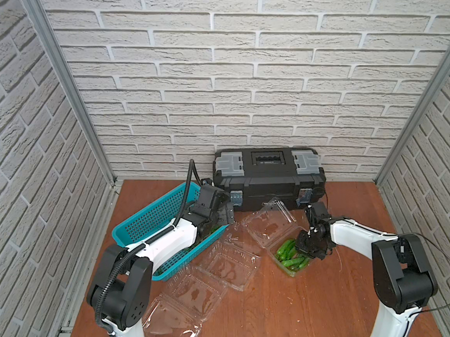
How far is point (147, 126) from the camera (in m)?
1.08
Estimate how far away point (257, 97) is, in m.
0.98
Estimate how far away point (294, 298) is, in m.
0.91
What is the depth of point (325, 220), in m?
0.76
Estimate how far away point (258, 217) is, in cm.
101.3
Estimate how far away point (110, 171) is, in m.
1.22
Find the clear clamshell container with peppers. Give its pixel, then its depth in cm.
(178, 313), 83.4 cm
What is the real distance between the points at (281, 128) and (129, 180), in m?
0.68
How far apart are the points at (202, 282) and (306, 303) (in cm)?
34.2
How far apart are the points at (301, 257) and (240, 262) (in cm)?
21.3
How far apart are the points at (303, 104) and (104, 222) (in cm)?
87.7
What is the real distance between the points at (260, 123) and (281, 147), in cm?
14.4
